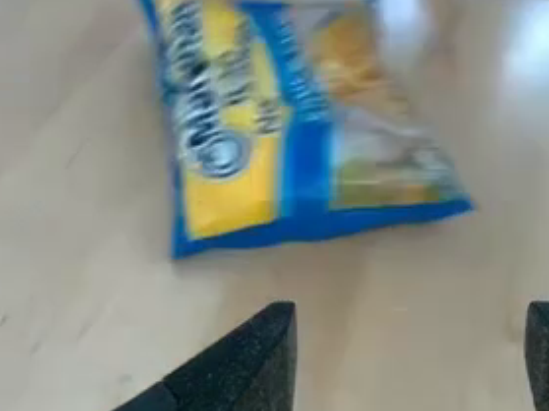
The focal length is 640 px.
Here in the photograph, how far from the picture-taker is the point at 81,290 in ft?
0.741

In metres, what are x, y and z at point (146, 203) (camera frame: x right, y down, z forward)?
(-0.049, -0.001, 0.256)

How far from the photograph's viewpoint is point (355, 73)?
27.5 centimetres

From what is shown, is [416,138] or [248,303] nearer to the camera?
[248,303]

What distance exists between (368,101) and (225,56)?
0.203ft

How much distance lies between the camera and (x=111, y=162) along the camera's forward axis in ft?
0.879

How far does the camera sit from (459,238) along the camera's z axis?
0.271 m

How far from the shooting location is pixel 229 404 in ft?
0.230

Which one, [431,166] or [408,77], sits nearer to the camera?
[431,166]

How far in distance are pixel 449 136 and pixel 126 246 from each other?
170 millimetres

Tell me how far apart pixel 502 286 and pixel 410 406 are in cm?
7.3

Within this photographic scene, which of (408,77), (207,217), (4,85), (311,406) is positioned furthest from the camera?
(408,77)

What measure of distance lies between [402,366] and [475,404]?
0.095 feet

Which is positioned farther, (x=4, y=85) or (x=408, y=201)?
(x=4, y=85)

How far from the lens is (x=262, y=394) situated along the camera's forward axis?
8.1cm

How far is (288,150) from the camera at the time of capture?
0.241m

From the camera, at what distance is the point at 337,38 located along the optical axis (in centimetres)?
28.5

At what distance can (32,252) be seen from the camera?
0.233 metres

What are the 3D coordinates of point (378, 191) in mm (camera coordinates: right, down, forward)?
(40, -5, 241)

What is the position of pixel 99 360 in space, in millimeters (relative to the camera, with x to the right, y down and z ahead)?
(-55, 50, 210)

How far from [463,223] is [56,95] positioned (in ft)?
0.612

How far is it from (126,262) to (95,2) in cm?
16.6

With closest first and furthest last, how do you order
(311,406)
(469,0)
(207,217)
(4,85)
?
1. (311,406)
2. (207,217)
3. (4,85)
4. (469,0)
